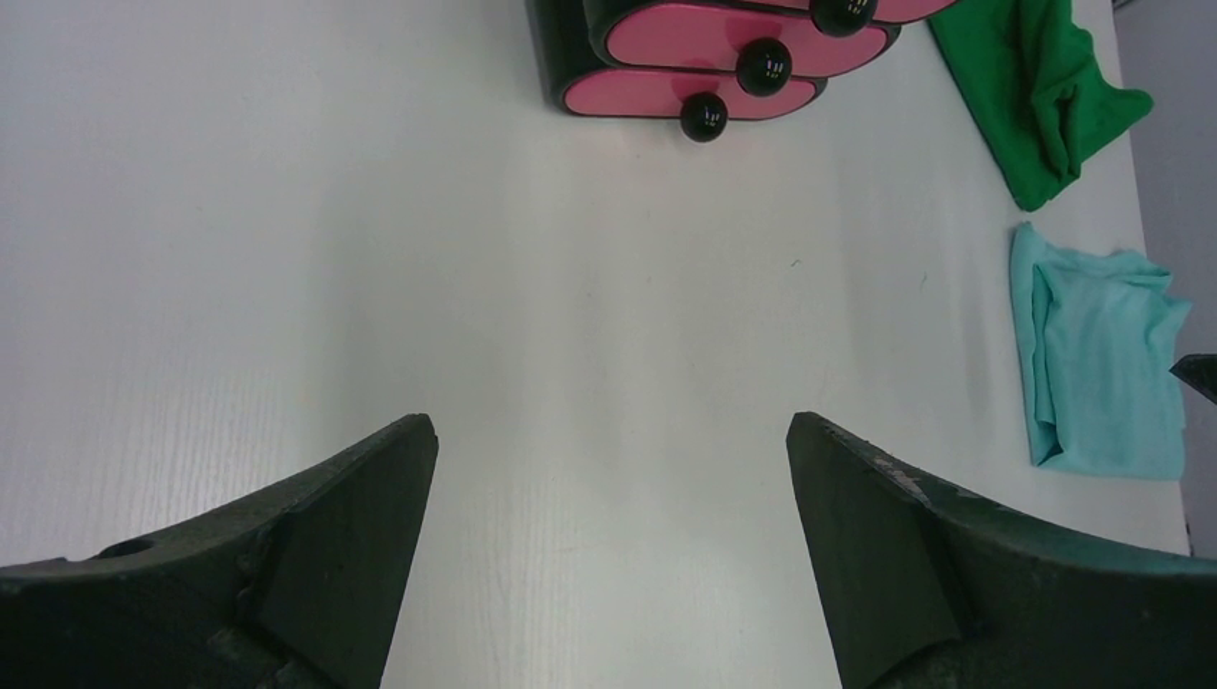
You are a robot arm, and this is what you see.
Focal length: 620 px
the black knob near (703,111) depth from viewpoint: 37.4 centimeters
width across the black knob near (703,111): 2.9 centimeters
camera-to-teal cloth near (1097,312) distance: 58.1 centimeters
the teal cloth near (1097,312)–the black knob near (703,111) distance: 46.4 centimeters
